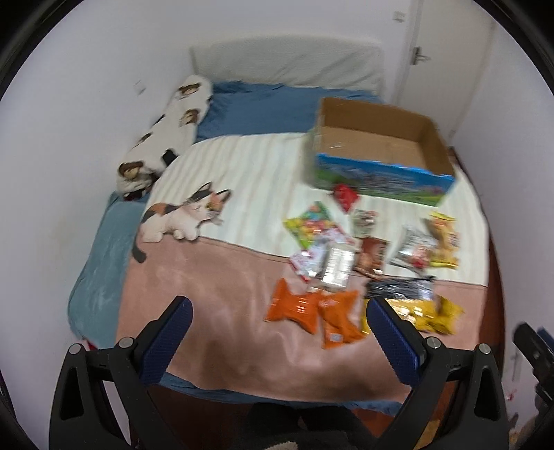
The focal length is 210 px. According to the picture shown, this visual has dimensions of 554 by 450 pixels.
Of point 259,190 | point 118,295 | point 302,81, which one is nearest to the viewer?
point 259,190

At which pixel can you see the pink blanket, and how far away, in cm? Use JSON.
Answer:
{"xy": [215, 297], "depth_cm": 37.8}

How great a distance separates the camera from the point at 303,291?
36.9cm

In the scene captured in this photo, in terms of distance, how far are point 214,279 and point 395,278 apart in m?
0.342

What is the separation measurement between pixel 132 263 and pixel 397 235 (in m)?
0.588

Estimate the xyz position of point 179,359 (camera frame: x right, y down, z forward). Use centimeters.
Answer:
(-19.2, 24.3, 33.3)

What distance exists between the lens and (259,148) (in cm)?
51.0

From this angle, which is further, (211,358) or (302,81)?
(302,81)

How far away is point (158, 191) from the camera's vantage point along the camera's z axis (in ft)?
1.616

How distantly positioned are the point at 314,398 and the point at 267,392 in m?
0.088

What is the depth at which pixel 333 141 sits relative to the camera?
1.667ft

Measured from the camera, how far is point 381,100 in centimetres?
121.4

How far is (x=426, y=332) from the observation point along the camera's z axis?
0.301 m

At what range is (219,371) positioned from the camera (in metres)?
0.331

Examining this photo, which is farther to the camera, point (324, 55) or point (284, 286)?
point (324, 55)

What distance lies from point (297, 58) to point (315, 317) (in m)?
1.725

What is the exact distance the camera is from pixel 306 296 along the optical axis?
1.196ft

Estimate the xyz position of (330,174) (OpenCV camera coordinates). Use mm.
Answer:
(102, -118, 393)
